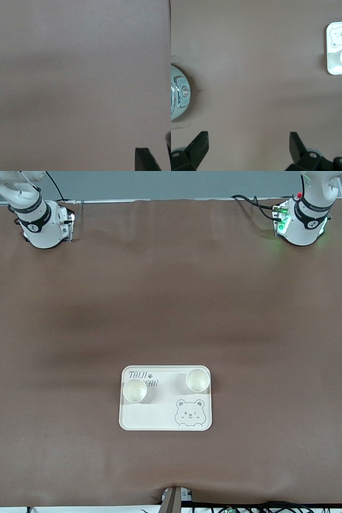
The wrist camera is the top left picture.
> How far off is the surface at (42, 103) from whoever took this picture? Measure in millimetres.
approx. 578 mm
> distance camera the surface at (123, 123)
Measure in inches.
approx. 23.3 in
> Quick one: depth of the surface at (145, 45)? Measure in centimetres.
approx. 55.9 cm
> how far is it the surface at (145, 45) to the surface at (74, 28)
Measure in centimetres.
approx. 15.1 cm
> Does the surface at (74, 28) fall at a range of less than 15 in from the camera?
no
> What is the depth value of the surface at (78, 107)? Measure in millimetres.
approx. 581 mm
